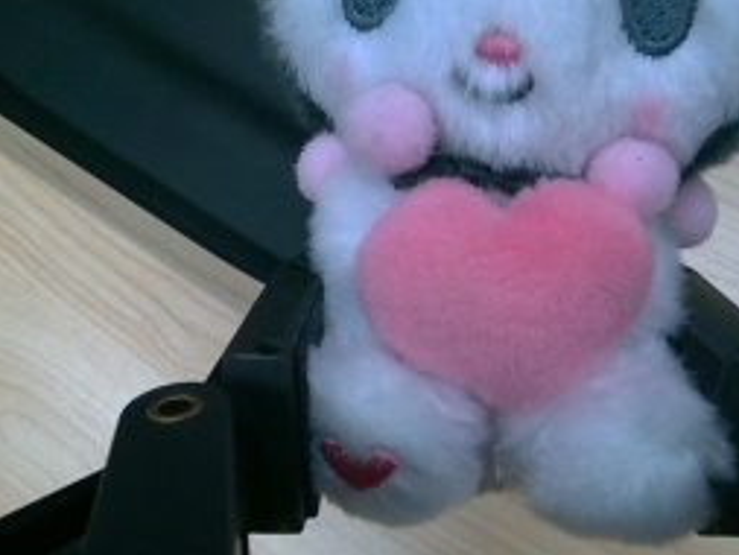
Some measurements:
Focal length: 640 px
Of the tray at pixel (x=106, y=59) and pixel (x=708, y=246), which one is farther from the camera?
the tray at pixel (x=106, y=59)

